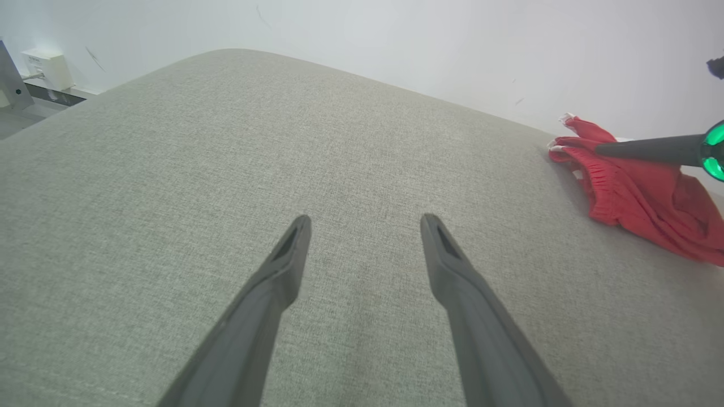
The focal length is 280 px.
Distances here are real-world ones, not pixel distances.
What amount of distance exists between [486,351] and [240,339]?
56mm

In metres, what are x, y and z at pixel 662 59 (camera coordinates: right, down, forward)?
(0.602, -0.316, 0.506)

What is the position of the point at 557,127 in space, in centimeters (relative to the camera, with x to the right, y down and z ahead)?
(45.4, -20.6, 62.4)

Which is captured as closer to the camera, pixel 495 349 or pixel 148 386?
pixel 495 349

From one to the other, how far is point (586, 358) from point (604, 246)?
0.377 feet

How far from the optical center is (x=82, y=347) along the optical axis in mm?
129

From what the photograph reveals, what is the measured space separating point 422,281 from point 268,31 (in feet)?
2.112

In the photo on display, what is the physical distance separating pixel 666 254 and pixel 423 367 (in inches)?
10.86

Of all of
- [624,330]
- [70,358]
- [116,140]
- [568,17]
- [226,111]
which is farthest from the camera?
[568,17]

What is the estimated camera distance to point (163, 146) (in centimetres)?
21.9

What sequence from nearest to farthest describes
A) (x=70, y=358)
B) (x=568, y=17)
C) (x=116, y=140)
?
1. (x=70, y=358)
2. (x=116, y=140)
3. (x=568, y=17)

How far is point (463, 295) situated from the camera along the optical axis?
2.84 inches

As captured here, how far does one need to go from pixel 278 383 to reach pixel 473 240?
16.3cm

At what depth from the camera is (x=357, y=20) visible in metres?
0.549

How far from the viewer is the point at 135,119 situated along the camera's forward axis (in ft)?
0.789

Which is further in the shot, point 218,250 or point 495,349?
point 218,250

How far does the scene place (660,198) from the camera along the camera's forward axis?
237mm

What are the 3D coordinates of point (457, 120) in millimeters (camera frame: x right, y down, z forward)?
(128, -129, 368)

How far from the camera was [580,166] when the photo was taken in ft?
0.929

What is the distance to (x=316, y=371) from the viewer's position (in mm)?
143

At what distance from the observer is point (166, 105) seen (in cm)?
26.4

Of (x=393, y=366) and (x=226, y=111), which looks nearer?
(x=393, y=366)

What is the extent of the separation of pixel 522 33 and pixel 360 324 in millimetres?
643
